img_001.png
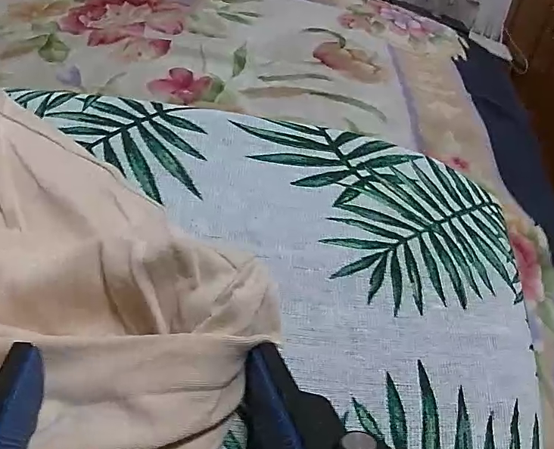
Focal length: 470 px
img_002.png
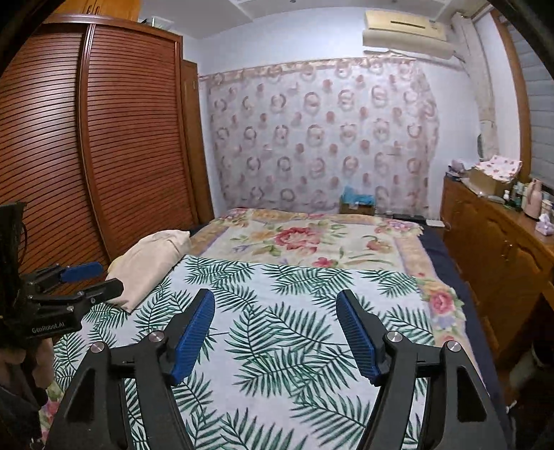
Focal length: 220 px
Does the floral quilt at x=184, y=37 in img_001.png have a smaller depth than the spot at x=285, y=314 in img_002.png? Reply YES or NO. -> NO
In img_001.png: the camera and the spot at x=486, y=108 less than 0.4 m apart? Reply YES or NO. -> NO
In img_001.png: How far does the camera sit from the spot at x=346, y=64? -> about 0.852 m
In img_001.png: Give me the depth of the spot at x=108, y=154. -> about 0.173 m
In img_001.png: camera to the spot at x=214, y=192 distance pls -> about 0.170 m
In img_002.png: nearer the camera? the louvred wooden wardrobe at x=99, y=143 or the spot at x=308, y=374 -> the spot at x=308, y=374
